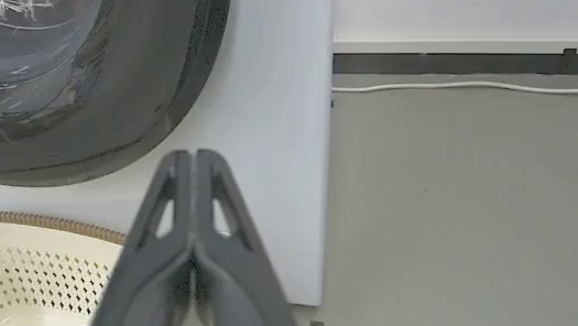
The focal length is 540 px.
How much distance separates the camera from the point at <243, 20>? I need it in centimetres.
Depth: 40.9 centimetres.
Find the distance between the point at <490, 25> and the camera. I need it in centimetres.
Roughly 98.3 centimetres.
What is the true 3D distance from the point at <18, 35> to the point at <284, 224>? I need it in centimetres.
Looks like 32.0 centimetres.
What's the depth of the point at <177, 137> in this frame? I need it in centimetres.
Somewhere near 49.0 centimetres.
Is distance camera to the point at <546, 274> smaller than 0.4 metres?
No
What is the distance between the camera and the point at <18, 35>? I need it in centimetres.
The camera is 47.1 centimetres from the point at <18, 35>.
